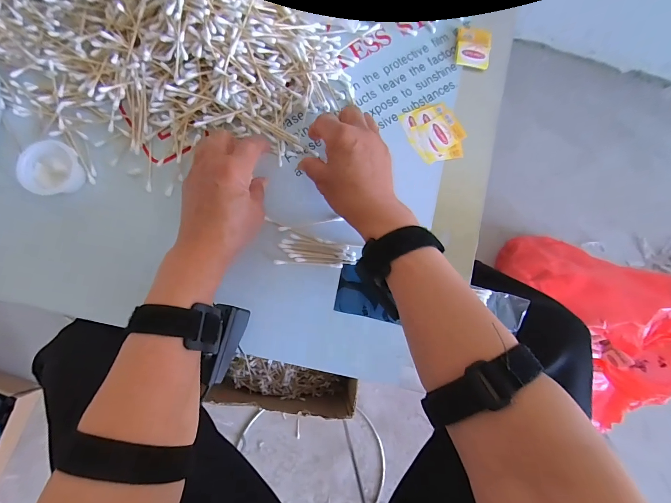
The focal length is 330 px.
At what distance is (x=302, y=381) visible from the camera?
0.719 metres

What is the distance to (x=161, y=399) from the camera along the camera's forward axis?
21.9cm

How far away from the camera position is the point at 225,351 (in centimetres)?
29.8

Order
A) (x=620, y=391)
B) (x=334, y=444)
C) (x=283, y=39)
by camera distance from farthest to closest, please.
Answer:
(x=334, y=444) > (x=620, y=391) > (x=283, y=39)

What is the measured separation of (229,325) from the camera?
11.82 inches

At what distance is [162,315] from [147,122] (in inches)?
9.01

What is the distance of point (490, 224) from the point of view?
881mm

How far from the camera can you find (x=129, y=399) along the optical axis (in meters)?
0.211

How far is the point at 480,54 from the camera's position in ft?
1.309

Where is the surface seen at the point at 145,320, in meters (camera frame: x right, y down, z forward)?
(-0.143, 0.052, 0.246)

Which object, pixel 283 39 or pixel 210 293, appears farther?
pixel 283 39

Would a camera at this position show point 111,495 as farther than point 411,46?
No

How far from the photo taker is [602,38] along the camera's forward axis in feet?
2.880

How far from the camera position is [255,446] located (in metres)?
0.747

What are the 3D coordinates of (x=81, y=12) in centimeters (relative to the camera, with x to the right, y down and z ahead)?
(-27.6, -26.0, 35.6)

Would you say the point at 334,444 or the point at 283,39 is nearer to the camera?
the point at 283,39

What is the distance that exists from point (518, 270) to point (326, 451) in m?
0.613

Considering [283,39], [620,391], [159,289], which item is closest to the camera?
[159,289]

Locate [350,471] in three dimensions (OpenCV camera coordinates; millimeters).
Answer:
(36, 513, 762)

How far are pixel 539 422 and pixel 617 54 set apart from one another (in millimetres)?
1159

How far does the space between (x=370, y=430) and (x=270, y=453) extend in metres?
0.240

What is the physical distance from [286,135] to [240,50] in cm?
9.1

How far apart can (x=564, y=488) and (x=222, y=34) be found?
431mm
